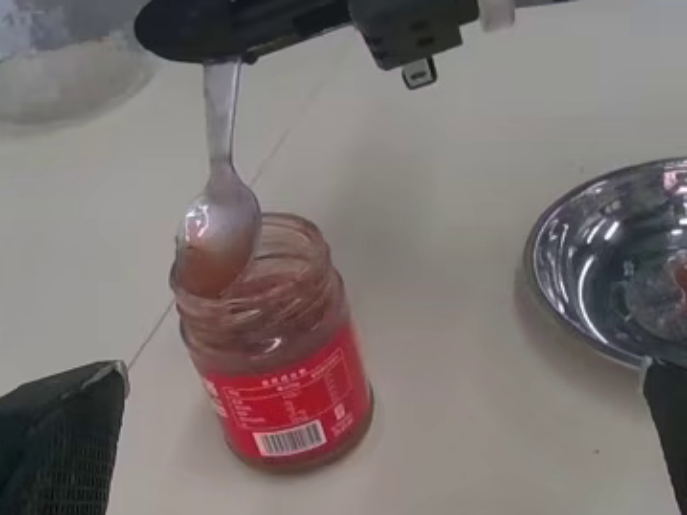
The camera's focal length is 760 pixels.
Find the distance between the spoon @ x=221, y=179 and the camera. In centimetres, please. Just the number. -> 24.9
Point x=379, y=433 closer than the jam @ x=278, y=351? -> no
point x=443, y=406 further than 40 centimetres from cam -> no
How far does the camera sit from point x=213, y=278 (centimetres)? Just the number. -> 23.9
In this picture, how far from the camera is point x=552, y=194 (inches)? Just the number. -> 15.0
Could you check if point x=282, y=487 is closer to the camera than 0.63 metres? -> yes
